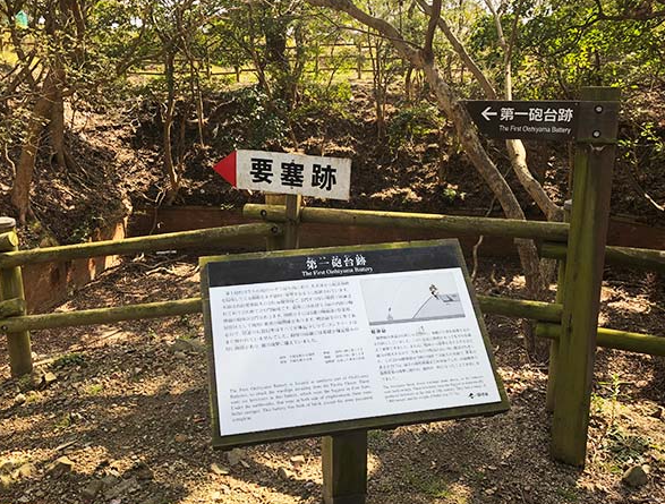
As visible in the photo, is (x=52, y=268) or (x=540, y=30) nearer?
(x=540, y=30)

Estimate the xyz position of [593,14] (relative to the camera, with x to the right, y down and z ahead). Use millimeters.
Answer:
(3294, -3012, 7176)

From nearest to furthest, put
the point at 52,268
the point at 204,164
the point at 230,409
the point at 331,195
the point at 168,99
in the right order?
the point at 230,409 < the point at 331,195 < the point at 52,268 < the point at 168,99 < the point at 204,164

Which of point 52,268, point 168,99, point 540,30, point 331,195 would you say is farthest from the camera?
point 168,99

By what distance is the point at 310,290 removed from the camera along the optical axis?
2.34 meters

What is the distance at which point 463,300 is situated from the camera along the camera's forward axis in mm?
2417

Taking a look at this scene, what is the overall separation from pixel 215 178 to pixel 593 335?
10947 mm

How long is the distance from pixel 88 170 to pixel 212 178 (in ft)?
8.72

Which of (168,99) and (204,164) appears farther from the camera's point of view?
(204,164)

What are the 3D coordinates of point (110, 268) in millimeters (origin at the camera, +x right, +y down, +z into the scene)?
(-4542, 346, 11471)

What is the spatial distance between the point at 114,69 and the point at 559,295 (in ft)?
24.5

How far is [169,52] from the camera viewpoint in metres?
10.1

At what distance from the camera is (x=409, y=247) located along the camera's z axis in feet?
8.18

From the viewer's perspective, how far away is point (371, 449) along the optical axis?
135 inches

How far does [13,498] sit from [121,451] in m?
0.60

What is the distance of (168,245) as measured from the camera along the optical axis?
13.0 ft

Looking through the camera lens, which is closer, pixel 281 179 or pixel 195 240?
pixel 281 179

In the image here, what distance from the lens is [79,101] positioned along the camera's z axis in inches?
407

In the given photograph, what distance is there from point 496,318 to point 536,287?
10.4 feet

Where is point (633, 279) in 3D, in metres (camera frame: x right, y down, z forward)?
(5.23, 0.47, 9.98)

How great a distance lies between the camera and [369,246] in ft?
8.20

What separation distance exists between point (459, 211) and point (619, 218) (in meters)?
2.96

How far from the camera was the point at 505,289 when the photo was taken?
10251 millimetres
